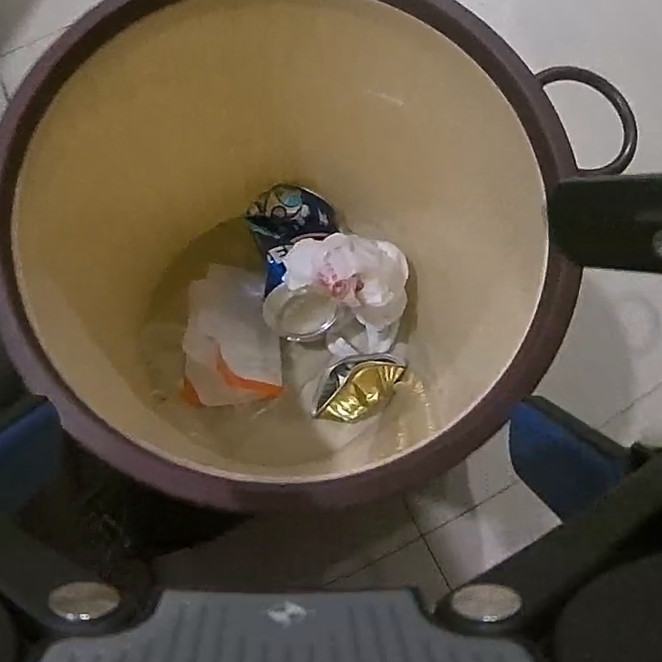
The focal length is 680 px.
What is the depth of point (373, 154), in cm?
41.7
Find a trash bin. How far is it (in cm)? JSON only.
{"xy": [269, 34], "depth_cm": 34.4}
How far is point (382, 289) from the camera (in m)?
0.430
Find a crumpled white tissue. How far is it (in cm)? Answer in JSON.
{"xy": [350, 271], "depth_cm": 42.7}
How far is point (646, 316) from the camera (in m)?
0.769
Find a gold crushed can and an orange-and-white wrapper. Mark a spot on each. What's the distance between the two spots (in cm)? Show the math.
Gold crushed can: at (365, 382), depth ≈ 46.4 cm
Orange-and-white wrapper: at (227, 355), depth ≈ 46.3 cm
Difference in the image plane ≈ 9.7 cm
Depth difference = 46.4 - 46.3 = 0.1 cm
Distance = sqrt(difference in the image plane^2 + depth difference^2) = sqrt(9.7^2 + 0.1^2) = 9.7 cm
